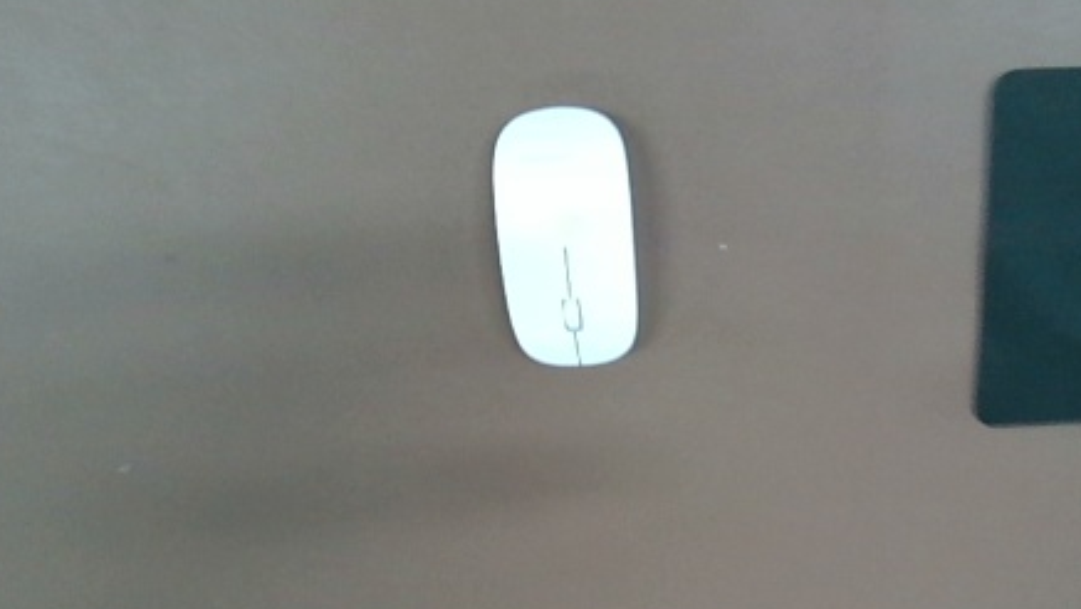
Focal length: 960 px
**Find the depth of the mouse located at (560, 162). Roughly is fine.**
0.41 metres

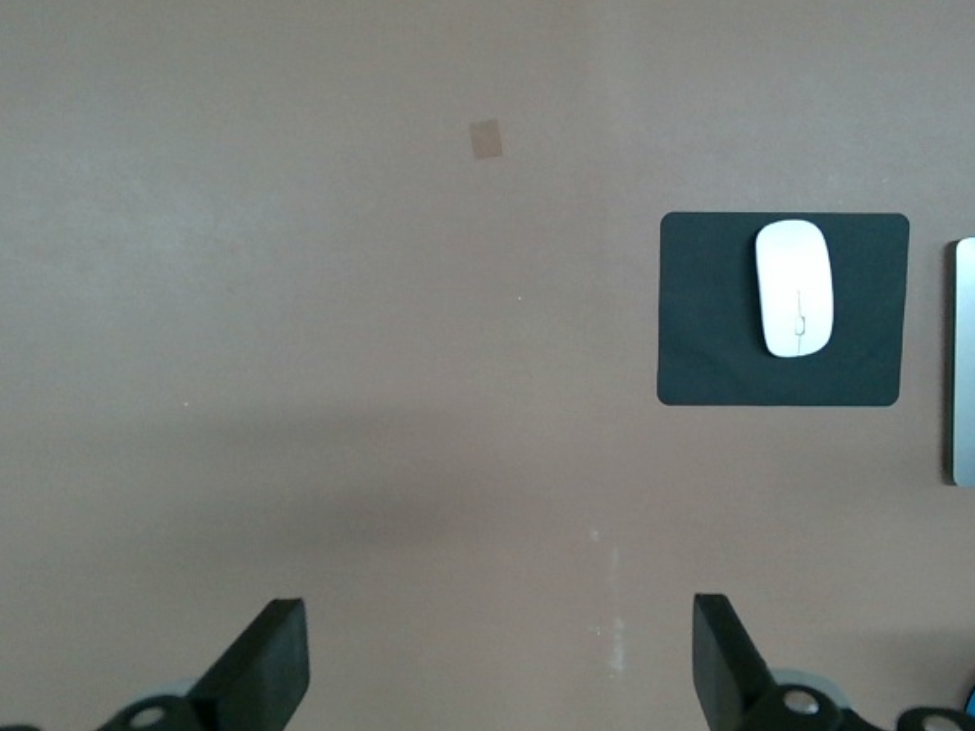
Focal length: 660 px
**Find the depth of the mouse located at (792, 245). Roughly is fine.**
0.53 metres

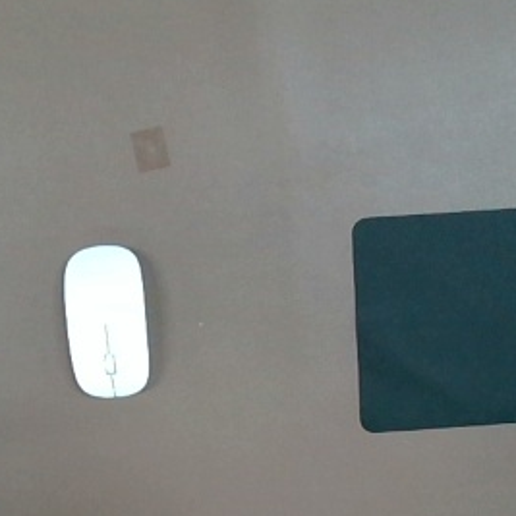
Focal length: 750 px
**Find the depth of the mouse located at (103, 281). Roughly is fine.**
0.56 metres

